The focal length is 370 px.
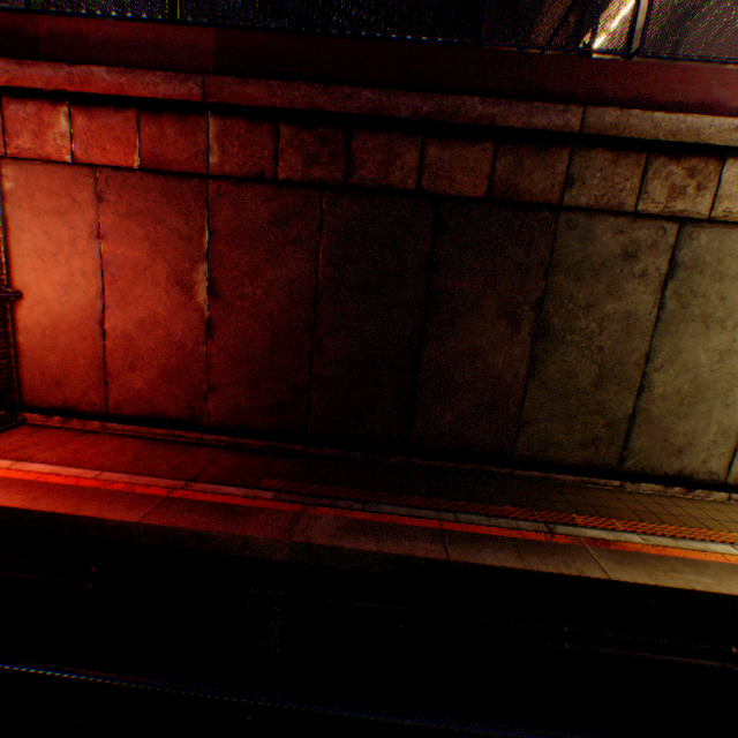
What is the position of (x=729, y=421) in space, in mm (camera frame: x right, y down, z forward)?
(6626, 965, 6785)

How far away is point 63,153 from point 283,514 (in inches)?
284

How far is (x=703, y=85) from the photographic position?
233 inches

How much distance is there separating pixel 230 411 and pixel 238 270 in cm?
270

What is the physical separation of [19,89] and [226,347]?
5373mm

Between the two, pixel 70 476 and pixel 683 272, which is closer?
pixel 70 476

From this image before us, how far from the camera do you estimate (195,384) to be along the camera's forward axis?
7.20 metres

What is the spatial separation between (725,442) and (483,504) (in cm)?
495

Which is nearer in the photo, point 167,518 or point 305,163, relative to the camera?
point 167,518

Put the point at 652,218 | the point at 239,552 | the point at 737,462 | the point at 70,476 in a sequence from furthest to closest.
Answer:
the point at 737,462
the point at 652,218
the point at 70,476
the point at 239,552

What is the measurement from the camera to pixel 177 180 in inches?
255

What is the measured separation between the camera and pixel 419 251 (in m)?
6.49

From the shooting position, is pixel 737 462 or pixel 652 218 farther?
pixel 737 462

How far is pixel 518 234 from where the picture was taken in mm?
6336

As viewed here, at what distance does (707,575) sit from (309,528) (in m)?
5.24

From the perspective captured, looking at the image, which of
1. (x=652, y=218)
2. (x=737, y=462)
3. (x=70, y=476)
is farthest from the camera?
(x=737, y=462)

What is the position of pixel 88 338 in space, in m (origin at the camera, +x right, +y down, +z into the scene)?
(-5.42, -0.59, 7.12)

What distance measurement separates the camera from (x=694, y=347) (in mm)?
6559

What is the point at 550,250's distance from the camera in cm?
639

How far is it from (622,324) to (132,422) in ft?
31.1

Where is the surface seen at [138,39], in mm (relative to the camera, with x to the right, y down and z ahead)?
(-3870, -5538, 6207)

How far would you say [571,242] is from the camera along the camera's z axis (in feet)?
20.7

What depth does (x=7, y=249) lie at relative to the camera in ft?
22.3
